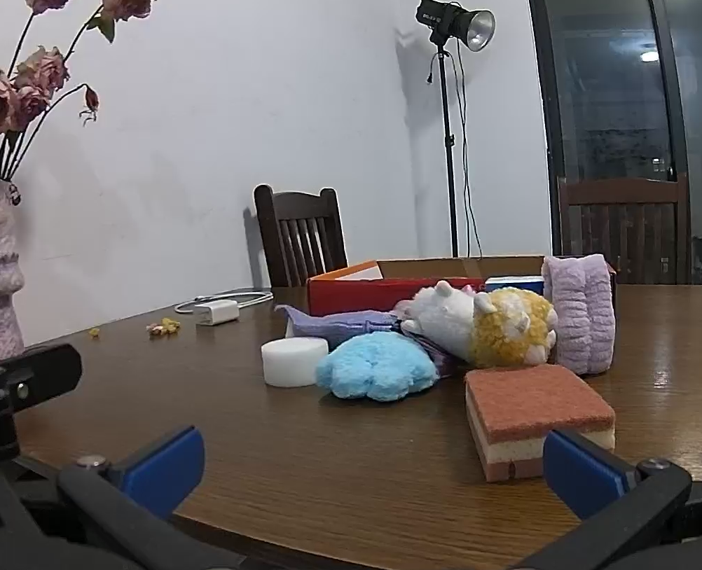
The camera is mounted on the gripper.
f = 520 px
Camera-wise, the point at (x=271, y=548) or the lamp stand seen at (x=448, y=111), which is closer?
The point at (x=271, y=548).
From where the camera stands, is the point at (x=140, y=346) or the purple headband seen at (x=579, y=313) closer?
The purple headband seen at (x=579, y=313).
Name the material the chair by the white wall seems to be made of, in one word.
Wood
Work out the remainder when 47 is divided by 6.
The remainder is 5.
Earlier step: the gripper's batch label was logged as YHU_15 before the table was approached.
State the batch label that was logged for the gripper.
The logged batch label was YHU_15.
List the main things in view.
Table, chairs, plush toy, sponge, open box, flowers, lamp, charger
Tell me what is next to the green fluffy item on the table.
The fluffy item is light blue, not green; a white cylinder is beside it.
Which is closer to where the photo was taken from, the point at (x=686, y=454) or the point at (x=209, y=66)?
The point at (x=686, y=454).
